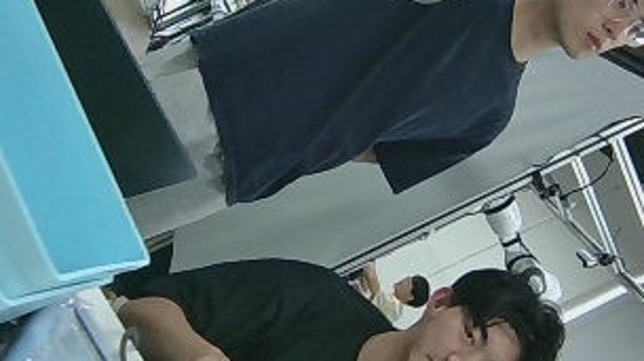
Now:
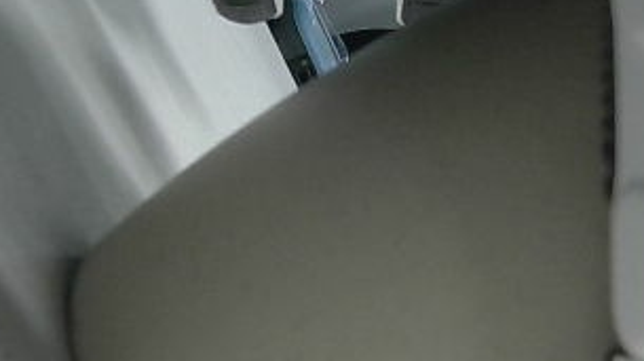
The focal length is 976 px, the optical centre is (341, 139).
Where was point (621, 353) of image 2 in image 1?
on the gripper
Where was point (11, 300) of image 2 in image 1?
out of view
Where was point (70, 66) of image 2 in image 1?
out of view
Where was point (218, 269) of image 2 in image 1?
out of view
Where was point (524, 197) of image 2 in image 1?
out of view
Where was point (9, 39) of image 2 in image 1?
out of view
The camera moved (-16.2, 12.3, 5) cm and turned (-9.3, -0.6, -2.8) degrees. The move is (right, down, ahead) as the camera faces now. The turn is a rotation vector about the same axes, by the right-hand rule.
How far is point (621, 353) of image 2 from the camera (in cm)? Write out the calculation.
In image 1: it moves with the camera, so can't triangulate
Estimated depth ≈ 9.3 cm
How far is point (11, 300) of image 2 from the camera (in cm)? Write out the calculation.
In image 1: out of view, so can't triangulate
Estimated depth ≈ 13.3 cm
